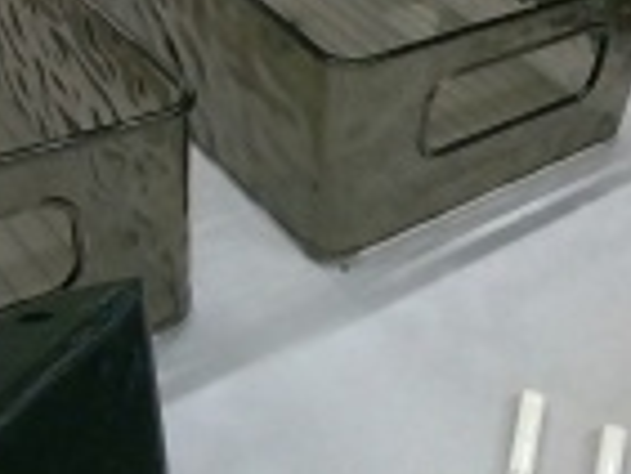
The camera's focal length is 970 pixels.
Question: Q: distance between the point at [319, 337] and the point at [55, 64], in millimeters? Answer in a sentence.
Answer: From the point at [319, 337] to the point at [55, 64] it is 118 mm.

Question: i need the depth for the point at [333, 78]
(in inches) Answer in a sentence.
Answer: The point at [333, 78] sits 11 in from the camera.

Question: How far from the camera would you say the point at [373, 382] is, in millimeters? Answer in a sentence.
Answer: From the viewpoint of this photo, the point at [373, 382] is 281 mm away.

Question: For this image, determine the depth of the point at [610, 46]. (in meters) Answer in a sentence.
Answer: The range from the camera to the point at [610, 46] is 0.33 m.

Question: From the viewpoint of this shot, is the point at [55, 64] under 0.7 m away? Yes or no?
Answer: Yes

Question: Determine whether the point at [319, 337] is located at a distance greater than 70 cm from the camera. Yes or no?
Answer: No

